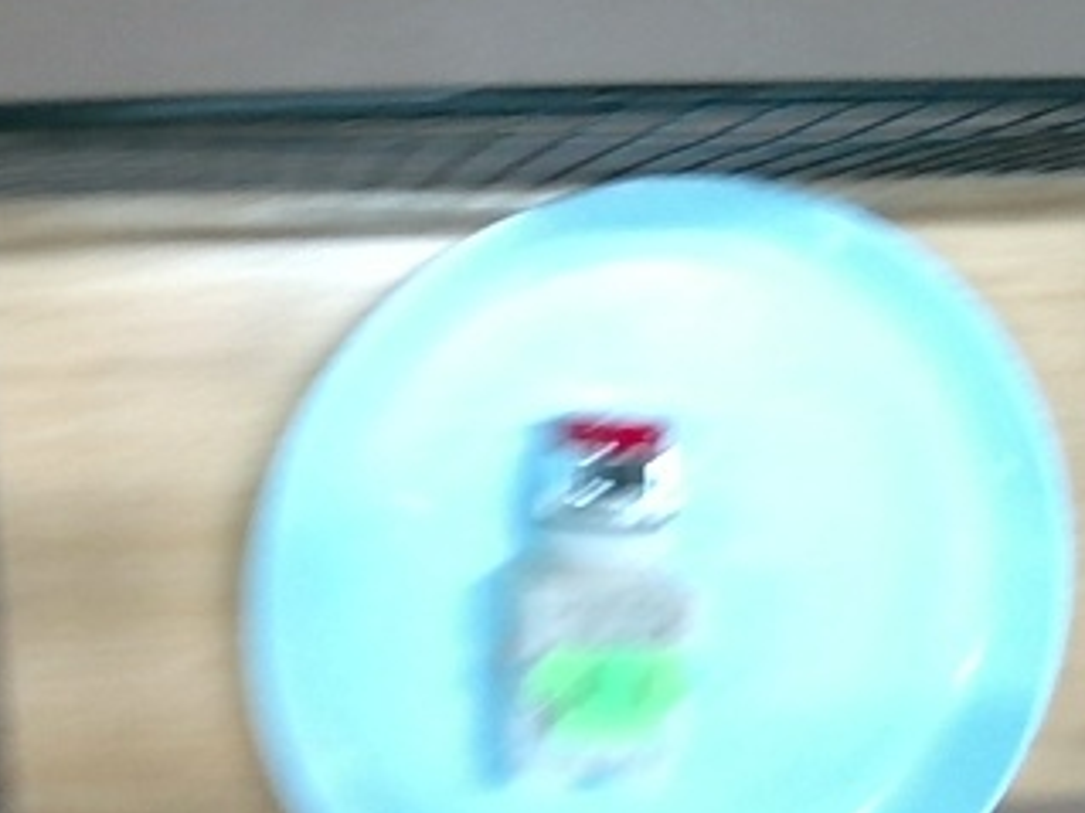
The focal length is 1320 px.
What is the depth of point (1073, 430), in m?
0.336
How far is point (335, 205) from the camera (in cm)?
30.4
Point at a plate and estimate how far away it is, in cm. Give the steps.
Location: (872, 556)
Opposite edges: (246, 657), (1069, 528)
Span in pixels = √((1069 − 246)² + (657 − 528)²) = 833 px
True span ≈ 19.8 cm
Distance = focal length × true span ÷ span in pixels = 1320 × 19.8 ÷ 833 = 31.4 cm
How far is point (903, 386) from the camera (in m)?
0.313
